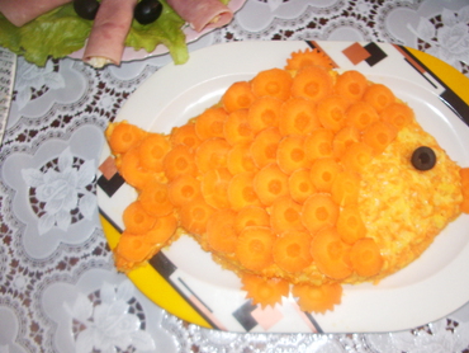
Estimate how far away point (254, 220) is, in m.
0.432
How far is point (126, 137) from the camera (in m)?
0.452
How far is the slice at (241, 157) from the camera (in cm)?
45.3
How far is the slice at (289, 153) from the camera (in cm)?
44.1
